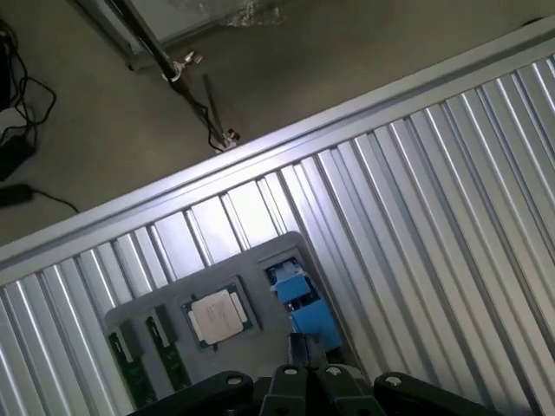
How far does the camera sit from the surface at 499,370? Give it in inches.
About 12.8 inches
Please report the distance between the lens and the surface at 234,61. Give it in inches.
About 47.7 inches
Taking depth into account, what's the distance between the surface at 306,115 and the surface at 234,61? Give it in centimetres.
About 32.4 centimetres
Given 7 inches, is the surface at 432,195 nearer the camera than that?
No
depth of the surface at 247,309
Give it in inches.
About 12.4 inches
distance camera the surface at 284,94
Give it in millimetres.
About 1197 millimetres
